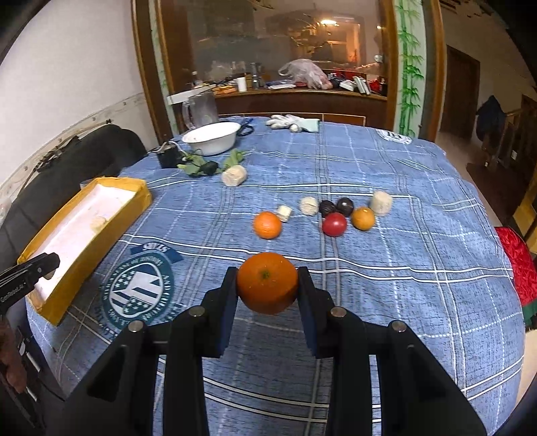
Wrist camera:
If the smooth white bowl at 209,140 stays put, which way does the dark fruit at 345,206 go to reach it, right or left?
left
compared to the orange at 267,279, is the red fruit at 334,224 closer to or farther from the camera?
farther
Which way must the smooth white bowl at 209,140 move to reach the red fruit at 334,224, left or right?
right
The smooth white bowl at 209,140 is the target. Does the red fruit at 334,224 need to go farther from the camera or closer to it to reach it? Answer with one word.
farther
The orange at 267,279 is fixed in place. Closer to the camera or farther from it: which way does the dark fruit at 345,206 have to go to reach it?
closer
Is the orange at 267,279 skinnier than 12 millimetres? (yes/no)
no
